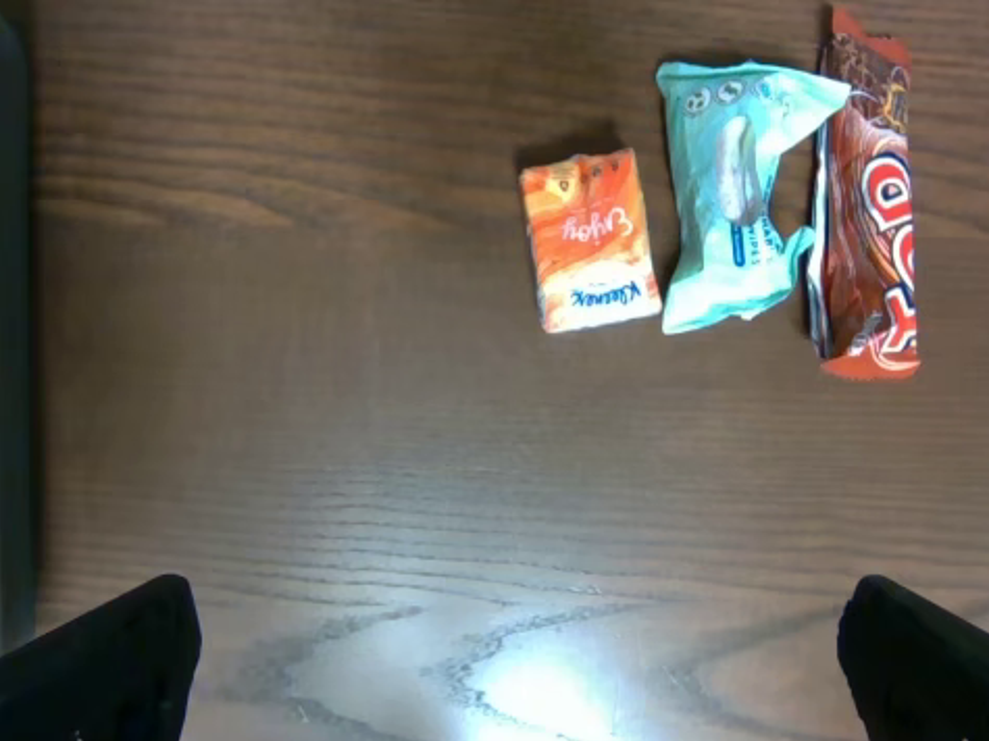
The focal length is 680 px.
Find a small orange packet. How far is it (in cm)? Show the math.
Position in the image: (579, 190)
Edge pixels: (574, 157), (603, 323)
Size in pixels = √((603 − 574)² + (323 − 157)²) = 169 px
True size ≈ 7.5 cm
Distance from the camera = focal length × true size / size in pixels = 680 × 7.5 / 169 = 30.2 cm
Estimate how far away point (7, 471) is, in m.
0.283
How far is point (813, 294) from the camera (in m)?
0.322
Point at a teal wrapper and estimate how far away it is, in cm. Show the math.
Position in the image: (750, 107)
Edge pixels: (752, 63), (758, 313)
Size in pixels = √((758 − 752)² + (313 − 63)²) = 250 px
True size ≈ 10.7 cm
Distance from the camera = focal length × true size / size in pixels = 680 × 10.7 / 250 = 29.1 cm
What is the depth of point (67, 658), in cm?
7.3
